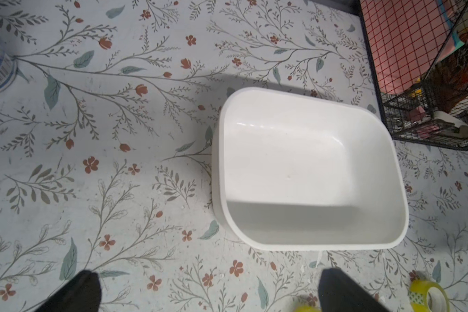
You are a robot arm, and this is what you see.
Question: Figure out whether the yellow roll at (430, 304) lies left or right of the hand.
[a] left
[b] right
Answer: [b]

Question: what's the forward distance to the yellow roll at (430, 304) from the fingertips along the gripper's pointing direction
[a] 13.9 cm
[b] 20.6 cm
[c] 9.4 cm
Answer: [a]

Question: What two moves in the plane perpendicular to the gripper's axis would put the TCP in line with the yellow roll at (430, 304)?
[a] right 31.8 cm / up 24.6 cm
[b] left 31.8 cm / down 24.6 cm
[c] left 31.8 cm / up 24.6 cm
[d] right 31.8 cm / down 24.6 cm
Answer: [d]

